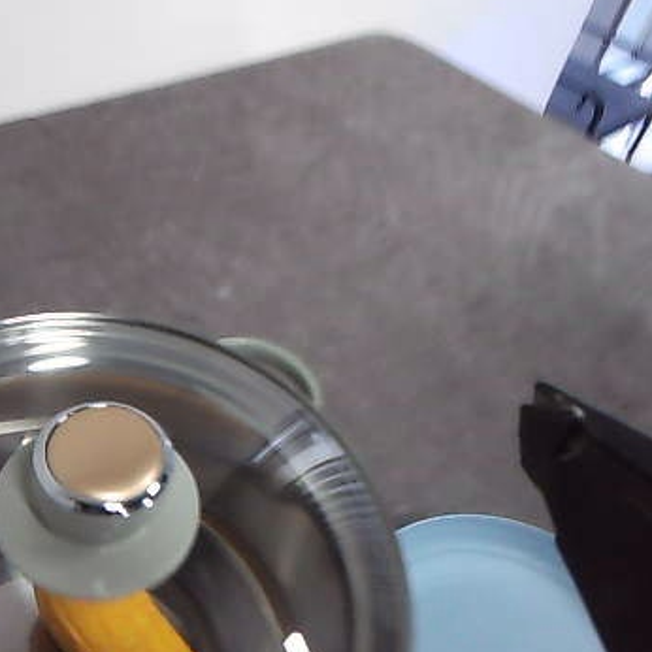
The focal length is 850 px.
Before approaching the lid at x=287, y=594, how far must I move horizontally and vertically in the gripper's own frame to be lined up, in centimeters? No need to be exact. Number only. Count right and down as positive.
(+2, +22)
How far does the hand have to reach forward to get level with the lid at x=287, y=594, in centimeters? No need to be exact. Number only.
20
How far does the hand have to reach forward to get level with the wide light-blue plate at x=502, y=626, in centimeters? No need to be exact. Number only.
25
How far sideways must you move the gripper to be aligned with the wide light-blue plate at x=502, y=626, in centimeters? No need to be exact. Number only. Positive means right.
+14
